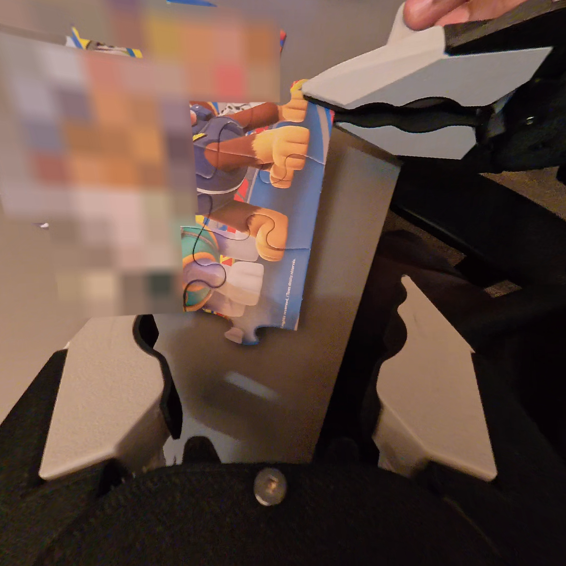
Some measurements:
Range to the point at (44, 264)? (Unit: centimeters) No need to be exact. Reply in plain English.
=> From where the picture was taken, the point at (44, 264) is about 15 centimeters away.
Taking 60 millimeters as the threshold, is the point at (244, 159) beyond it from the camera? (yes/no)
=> yes
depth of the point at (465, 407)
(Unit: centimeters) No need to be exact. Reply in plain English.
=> The point at (465, 407) is at a depth of 7 centimeters.
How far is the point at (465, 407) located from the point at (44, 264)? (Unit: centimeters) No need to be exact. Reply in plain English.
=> The segment joining the point at (465, 407) and the point at (44, 264) has a length of 19 centimeters.
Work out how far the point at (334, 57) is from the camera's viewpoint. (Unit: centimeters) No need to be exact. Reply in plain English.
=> The point at (334, 57) sits 24 centimeters from the camera.
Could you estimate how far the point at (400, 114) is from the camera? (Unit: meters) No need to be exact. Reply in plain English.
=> From where the picture was taken, the point at (400, 114) is about 0.16 meters away.
